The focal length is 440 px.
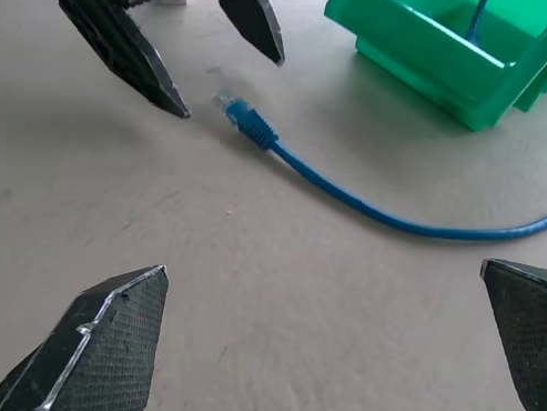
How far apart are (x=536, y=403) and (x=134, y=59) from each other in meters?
0.20

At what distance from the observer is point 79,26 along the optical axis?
0.693 feet

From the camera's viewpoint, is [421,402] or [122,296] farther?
[421,402]

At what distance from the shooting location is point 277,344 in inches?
6.16

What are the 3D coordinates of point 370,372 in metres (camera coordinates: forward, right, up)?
(0.154, 0.035, -0.060)

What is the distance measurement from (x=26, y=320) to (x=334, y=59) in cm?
22.8

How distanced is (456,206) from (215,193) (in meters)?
0.12

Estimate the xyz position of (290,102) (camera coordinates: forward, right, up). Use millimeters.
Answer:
(250, 10, 58)

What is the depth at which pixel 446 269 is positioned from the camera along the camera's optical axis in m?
0.19

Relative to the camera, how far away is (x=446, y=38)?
0.777 ft

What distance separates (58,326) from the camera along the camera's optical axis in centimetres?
7.0

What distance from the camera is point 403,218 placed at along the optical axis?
20.5 cm

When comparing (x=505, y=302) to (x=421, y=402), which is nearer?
(x=505, y=302)

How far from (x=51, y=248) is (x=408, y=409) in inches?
5.72

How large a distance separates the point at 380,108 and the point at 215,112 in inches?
3.79

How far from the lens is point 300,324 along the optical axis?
0.16 metres

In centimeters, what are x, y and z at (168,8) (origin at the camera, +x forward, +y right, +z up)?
(29.4, -6.9, 12.9)

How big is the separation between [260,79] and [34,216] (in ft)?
0.47

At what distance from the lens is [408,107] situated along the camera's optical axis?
26.4 cm

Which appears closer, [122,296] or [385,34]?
[122,296]

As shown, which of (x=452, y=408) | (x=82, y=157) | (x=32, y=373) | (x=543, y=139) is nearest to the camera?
(x=32, y=373)

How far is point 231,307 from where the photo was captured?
6.45 inches

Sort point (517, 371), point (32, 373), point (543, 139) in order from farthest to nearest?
point (543, 139)
point (517, 371)
point (32, 373)
